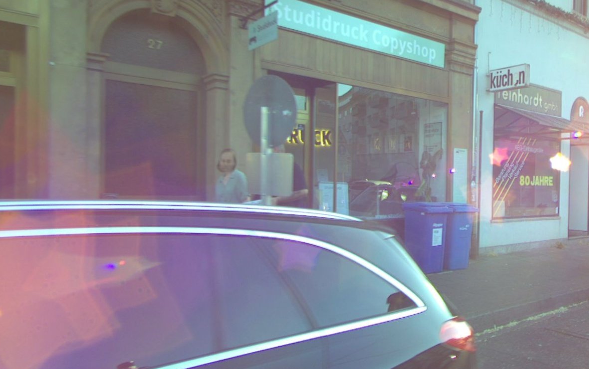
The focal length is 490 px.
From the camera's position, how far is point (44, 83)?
5.29 meters

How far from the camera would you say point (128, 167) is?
6.10 metres

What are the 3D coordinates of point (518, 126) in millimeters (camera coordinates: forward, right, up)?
(11101, 5294, 1314)

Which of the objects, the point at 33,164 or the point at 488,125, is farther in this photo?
the point at 488,125

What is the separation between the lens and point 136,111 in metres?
6.12

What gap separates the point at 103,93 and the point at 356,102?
6.81 meters

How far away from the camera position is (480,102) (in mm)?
9172

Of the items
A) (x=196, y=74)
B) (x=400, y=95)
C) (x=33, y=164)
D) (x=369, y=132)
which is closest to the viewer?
(x=33, y=164)

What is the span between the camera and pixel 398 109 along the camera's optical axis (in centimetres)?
1042

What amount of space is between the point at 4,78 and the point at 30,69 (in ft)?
2.15

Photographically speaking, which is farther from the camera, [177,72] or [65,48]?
[177,72]

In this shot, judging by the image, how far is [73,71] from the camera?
543cm

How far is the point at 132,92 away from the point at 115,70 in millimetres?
284

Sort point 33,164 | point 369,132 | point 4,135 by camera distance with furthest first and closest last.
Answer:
point 369,132 > point 4,135 > point 33,164

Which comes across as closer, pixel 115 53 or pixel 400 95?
pixel 115 53

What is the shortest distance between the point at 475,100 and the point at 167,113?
5615mm

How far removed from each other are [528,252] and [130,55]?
7.92 metres

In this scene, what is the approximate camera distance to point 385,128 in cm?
1072

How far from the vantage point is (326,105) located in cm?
1131

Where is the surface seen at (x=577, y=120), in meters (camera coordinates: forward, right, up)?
(10.51, 6.43, 1.41)

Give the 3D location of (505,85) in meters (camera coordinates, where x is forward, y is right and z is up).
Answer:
(8.94, 4.00, 1.81)

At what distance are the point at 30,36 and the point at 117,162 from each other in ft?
4.91

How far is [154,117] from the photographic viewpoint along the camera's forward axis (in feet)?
20.5
